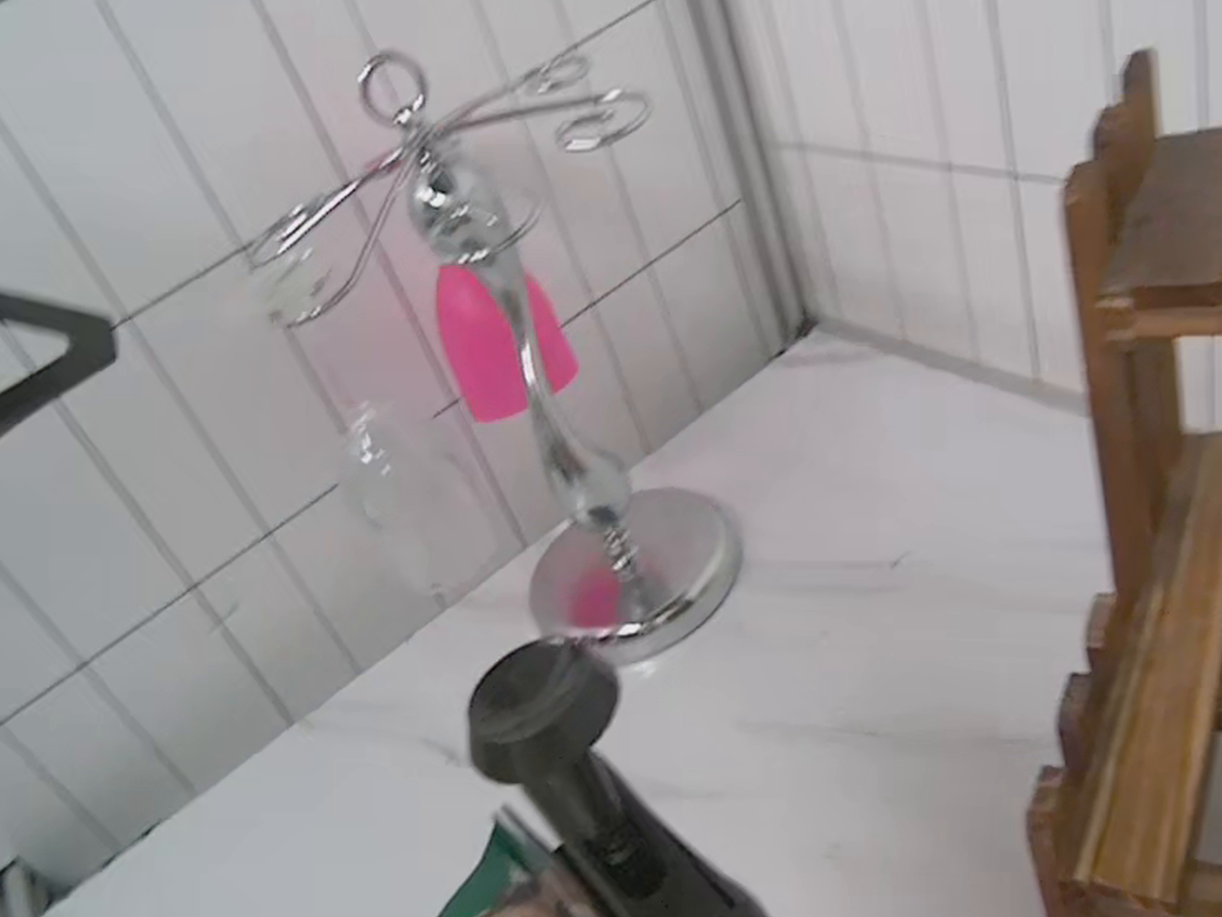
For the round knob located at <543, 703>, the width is 1.2 inches.
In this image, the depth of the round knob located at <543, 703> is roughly 8.9 inches.
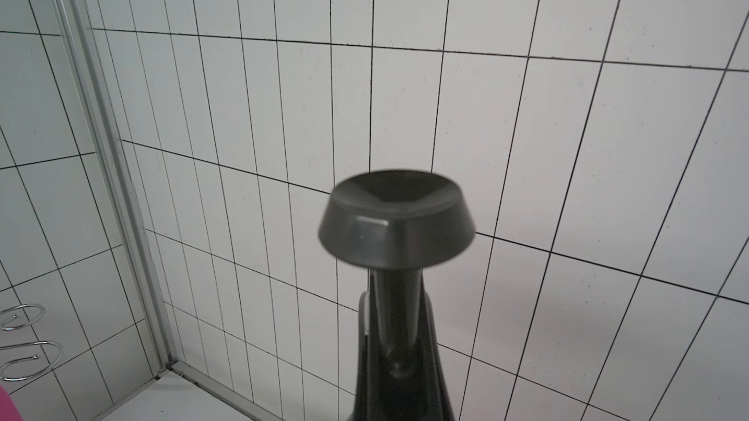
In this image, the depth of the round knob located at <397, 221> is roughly 2.8 inches.
